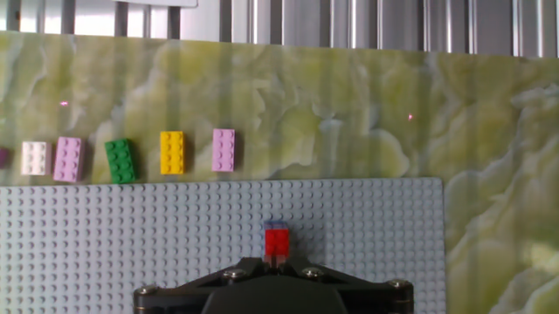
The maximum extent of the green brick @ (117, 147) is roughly 3 centimetres.
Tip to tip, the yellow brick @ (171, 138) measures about 3 centimetres.
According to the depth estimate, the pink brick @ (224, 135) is 30 centimetres from the camera.
